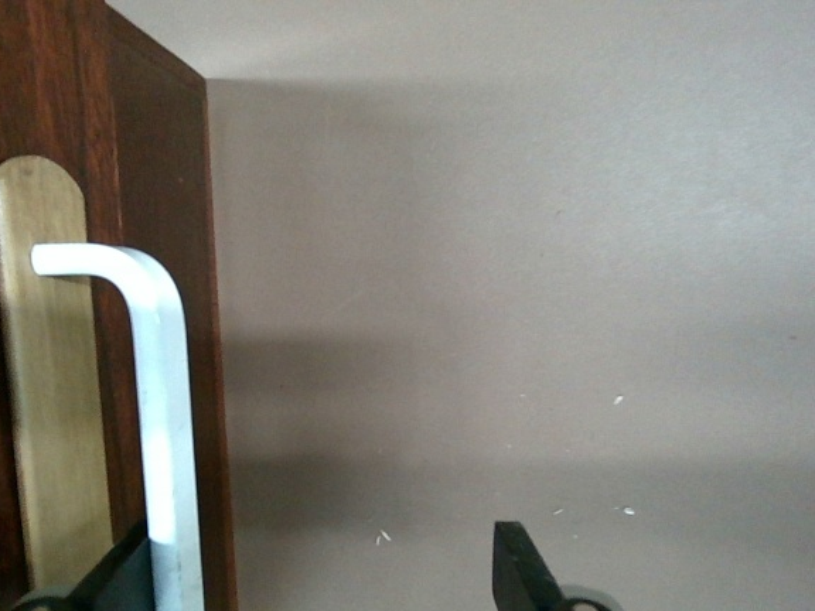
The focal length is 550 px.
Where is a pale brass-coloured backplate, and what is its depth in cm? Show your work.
Pixel: (51, 425)
Edges: (8, 375), (97, 366)
Apparent size = √((97 − 8)² + (375 − 366)²) = 89 px
True size ≈ 2.4 cm
Distance from the camera = focal length × true size / apparent size = 550 × 2.4 / 89 = 14.8 cm
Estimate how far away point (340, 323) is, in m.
0.276
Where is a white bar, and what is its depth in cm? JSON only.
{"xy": [171, 467], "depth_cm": 13.3}
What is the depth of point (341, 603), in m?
0.295
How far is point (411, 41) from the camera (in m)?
0.252
